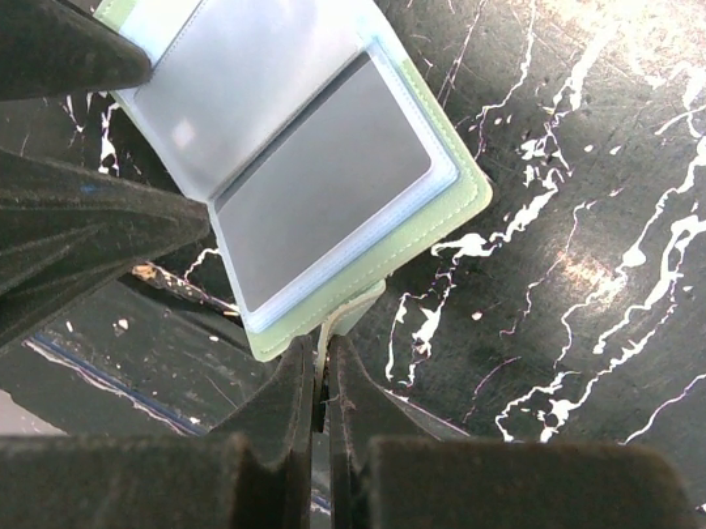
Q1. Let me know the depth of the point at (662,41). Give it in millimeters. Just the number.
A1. 164

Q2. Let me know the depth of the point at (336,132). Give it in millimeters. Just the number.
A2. 172

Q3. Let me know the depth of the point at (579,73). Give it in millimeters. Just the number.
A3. 173

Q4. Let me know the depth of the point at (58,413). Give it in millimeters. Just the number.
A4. 292

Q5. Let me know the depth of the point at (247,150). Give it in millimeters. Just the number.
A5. 194

